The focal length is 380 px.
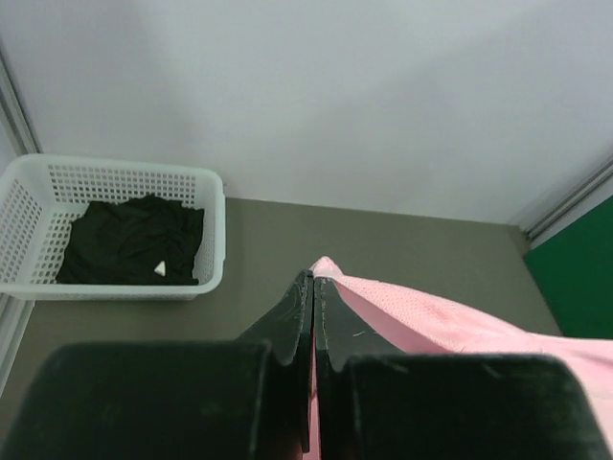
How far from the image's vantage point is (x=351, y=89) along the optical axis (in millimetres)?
642

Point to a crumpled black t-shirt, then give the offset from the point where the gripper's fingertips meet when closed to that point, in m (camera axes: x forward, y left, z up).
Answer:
[130,240], offset (0.501, 0.316, 0.003)

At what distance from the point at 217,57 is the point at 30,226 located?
1.423 feet

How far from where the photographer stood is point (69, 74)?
0.56 meters

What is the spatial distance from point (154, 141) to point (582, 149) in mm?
903

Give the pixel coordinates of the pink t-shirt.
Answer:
(431,321)

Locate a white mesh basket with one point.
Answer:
(116,167)

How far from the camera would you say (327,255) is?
0.80 m

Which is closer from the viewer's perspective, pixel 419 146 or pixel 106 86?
pixel 106 86

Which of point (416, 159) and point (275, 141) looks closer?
point (275, 141)

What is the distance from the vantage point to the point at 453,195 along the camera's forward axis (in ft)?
2.99

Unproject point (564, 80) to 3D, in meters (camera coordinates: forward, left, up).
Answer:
(0.670, -0.459, 0.273)

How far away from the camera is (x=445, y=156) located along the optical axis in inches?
31.53

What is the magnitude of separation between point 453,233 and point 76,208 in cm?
84.7

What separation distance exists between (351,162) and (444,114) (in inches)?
7.98

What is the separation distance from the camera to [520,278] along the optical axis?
3.017 feet

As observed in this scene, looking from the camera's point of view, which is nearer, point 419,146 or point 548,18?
point 548,18

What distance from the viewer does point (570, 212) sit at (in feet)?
3.09

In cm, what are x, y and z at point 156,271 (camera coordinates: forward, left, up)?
(62.6, 26.0, -6.9)

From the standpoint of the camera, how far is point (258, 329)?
0.294 feet
